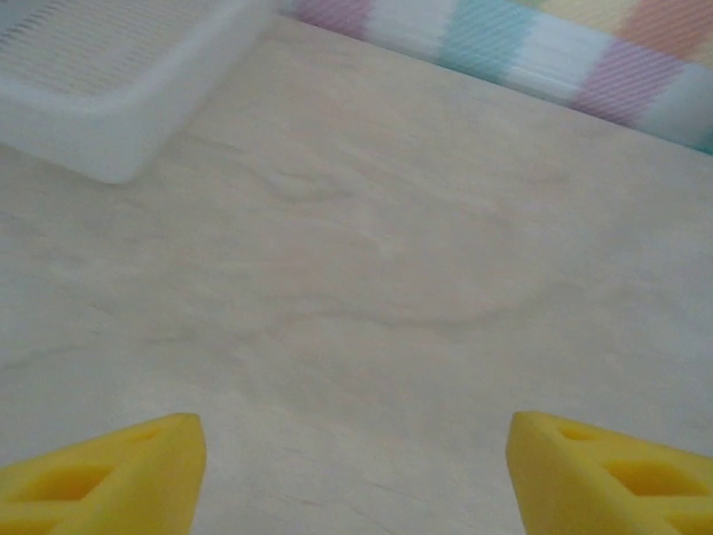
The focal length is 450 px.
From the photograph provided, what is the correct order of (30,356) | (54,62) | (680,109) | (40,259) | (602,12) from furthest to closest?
(680,109) → (602,12) → (54,62) → (40,259) → (30,356)

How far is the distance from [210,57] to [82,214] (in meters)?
0.145

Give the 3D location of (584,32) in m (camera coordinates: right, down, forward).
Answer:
(0.248, -0.256, 0.487)

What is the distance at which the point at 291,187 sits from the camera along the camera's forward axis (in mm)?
367

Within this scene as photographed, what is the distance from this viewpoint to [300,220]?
1.149 feet

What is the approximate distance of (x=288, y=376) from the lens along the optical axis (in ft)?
0.921

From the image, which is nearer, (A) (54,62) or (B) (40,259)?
(B) (40,259)

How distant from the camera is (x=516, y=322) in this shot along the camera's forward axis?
34.3 cm

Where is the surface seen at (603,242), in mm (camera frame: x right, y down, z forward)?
(228, -23, 415)

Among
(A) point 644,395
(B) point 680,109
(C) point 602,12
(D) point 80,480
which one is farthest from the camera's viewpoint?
(B) point 680,109

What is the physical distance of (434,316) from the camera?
0.329 meters

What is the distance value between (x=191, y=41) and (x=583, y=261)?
1.152 ft

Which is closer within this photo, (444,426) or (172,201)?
(444,426)

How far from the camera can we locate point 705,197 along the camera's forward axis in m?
0.494

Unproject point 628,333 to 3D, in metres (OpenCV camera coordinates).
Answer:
(0.220, 0.054, 0.362)

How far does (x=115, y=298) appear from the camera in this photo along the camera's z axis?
0.928 ft

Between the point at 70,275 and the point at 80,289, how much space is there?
13 millimetres

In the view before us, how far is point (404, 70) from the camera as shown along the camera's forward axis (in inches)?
19.62

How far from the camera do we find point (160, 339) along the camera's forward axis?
275mm

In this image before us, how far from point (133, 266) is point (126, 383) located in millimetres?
81

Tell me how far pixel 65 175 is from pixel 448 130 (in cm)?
34.1

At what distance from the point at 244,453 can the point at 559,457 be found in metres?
0.215

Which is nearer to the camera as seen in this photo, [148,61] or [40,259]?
[40,259]
